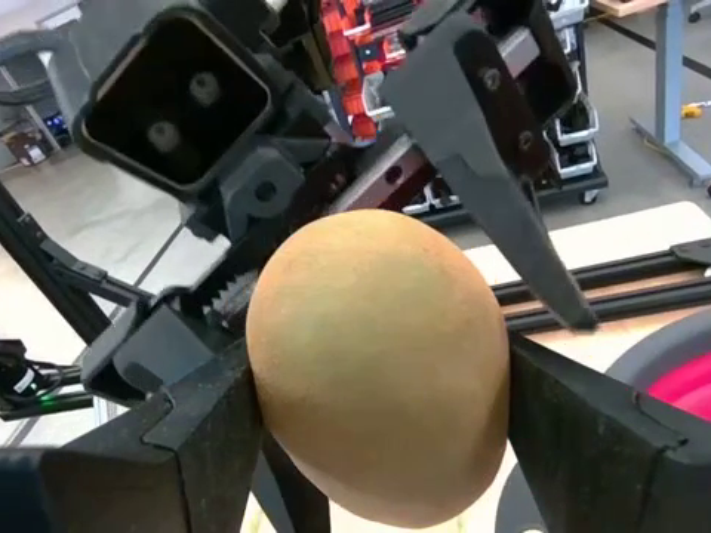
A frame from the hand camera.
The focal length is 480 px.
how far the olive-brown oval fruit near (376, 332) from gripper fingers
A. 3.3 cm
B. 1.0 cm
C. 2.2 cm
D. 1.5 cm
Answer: A. 3.3 cm
